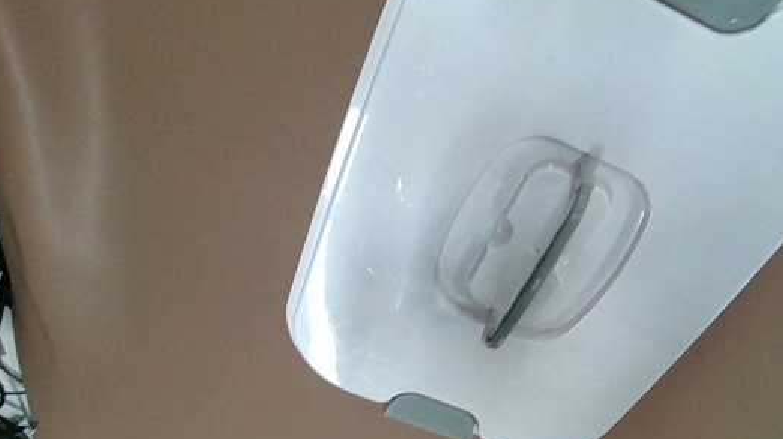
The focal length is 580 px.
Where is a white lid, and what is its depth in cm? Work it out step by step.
Pixel: (545, 117)
Opposite edges: (353, 100), (769, 256)
Size in pixels = sqrt((769 - 353)**2 + (256 - 100)**2) = 444 px
Physical size ~ 23.4 cm
Distance from the camera = focal length * physical size / size in pixels = 580 * 23.4 / 444 = 30.6 cm
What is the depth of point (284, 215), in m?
0.501
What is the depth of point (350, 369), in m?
0.385
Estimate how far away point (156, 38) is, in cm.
42.2
